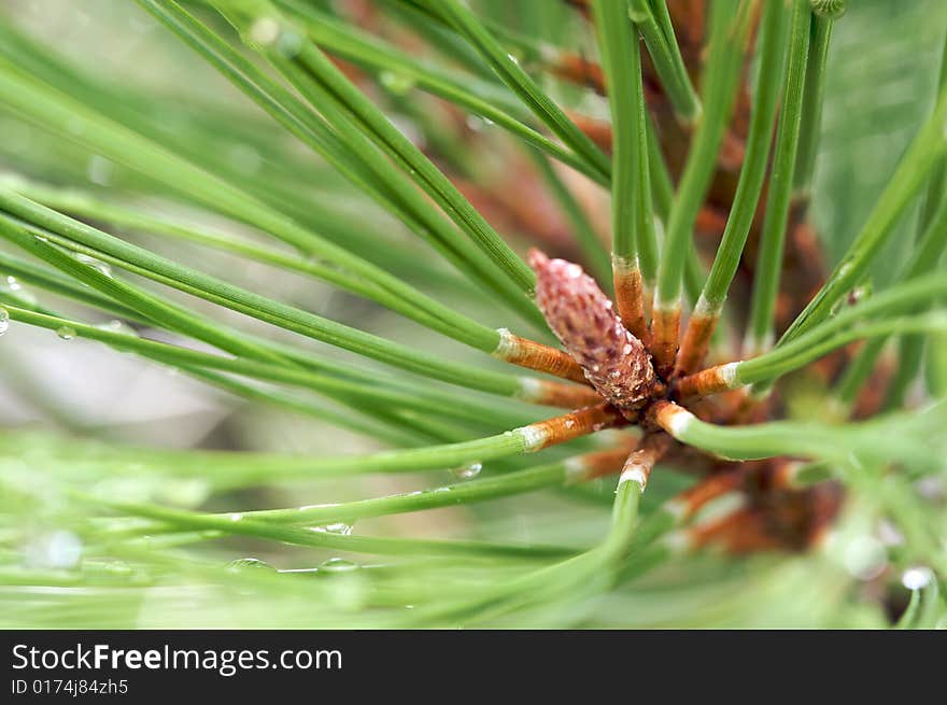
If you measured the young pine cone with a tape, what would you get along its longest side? roughly 0.7 inches
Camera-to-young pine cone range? roughly 4.9 inches
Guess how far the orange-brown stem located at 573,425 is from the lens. roughly 5.3 inches
